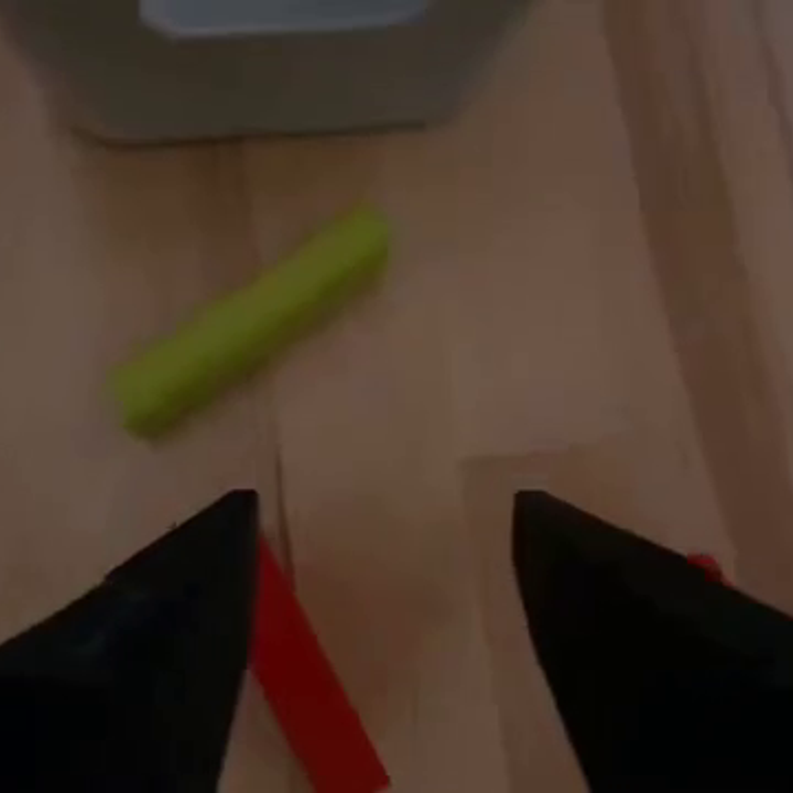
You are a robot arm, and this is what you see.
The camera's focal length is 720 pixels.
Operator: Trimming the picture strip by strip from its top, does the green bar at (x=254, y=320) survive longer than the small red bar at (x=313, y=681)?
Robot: no
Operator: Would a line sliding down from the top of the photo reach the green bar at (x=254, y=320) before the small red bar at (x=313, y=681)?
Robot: yes
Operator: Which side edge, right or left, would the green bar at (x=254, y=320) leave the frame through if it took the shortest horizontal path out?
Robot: left
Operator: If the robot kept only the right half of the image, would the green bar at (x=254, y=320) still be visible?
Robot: no
